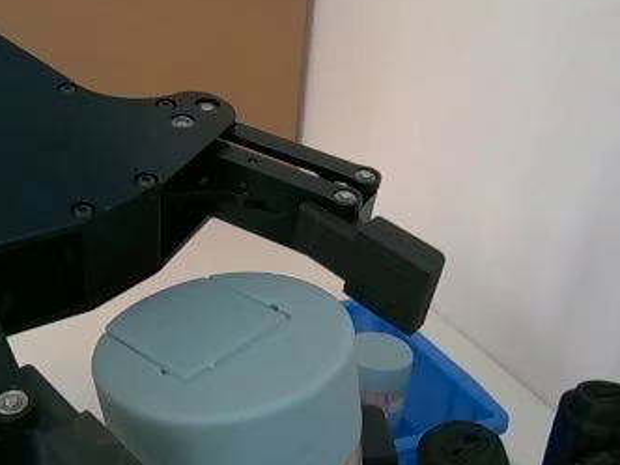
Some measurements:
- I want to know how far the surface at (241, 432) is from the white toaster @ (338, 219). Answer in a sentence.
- I don't see the white toaster anywhere in the frame.
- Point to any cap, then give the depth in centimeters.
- (228, 357), 12.7 centimeters
